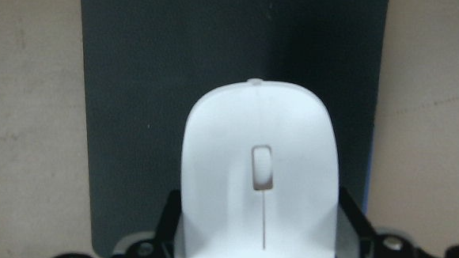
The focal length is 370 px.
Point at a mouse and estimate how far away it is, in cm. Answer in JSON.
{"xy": [261, 182], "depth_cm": 13.6}
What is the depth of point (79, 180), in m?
0.221
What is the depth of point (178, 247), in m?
0.130
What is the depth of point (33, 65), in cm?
20.5
